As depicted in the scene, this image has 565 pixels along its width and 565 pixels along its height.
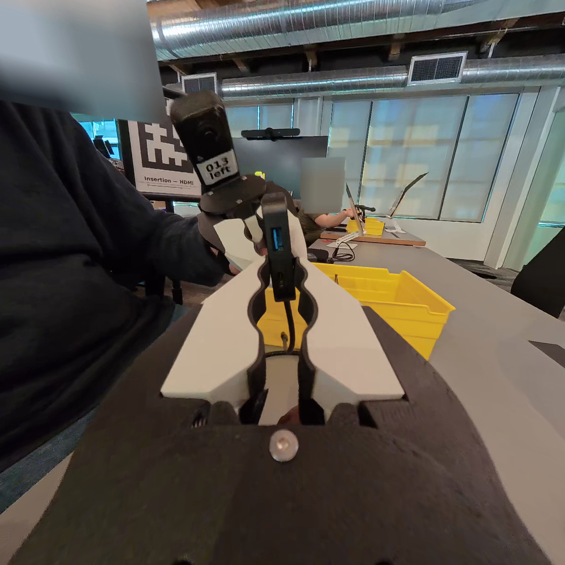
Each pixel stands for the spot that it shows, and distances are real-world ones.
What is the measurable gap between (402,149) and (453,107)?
94.7 centimetres

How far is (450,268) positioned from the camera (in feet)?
3.499

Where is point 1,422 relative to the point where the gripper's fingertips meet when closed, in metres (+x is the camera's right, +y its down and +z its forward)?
(-0.253, 0.141, 0.061)

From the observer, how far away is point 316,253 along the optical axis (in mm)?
1124

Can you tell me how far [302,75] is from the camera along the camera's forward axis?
3.816 m

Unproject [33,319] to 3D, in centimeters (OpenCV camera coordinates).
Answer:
(-24.8, 3.7, 23.6)

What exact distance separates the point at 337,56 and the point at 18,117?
17.304 feet

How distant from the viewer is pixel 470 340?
447mm

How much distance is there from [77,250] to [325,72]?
15.902 ft

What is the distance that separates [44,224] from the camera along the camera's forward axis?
26.8cm

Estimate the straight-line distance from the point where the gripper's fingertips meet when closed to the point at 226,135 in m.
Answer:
0.146

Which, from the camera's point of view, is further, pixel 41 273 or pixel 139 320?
pixel 139 320

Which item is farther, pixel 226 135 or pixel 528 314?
pixel 528 314

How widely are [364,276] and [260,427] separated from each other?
0.510 meters

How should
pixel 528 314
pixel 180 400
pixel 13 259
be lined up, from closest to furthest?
pixel 180 400 < pixel 13 259 < pixel 528 314

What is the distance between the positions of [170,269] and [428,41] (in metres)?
5.335

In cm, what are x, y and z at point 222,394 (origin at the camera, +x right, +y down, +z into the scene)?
(-1.6, 3.0, 6.4)

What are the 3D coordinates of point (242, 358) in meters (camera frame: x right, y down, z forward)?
(-0.012, 0.023, 0.073)

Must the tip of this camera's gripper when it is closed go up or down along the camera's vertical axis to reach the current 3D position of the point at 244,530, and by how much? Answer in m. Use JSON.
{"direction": "down", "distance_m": 0.056}

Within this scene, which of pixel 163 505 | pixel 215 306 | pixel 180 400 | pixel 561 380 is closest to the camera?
pixel 163 505

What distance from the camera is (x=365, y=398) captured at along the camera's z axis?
0.063m

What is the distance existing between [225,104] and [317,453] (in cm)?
577.9

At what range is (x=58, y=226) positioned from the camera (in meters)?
0.283

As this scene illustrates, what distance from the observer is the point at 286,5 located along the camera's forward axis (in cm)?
248.9

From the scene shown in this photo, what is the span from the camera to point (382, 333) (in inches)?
3.23

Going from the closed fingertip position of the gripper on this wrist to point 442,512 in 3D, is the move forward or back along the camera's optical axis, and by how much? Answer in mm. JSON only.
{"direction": "back", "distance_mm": 111}

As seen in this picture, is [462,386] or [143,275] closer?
[462,386]
